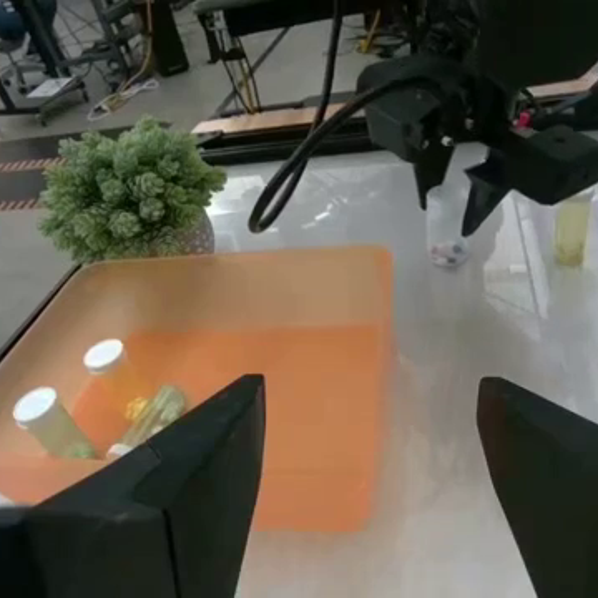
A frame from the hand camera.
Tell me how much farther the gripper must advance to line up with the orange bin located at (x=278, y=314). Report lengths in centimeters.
29.7 cm
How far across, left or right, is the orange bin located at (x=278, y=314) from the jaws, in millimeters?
48 mm to the left
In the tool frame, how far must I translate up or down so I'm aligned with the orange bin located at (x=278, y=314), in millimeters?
96 mm down
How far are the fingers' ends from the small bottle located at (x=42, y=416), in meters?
0.278 m
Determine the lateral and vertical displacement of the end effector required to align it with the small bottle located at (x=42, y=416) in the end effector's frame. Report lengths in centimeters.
17.9 cm to the left and 11.5 cm down
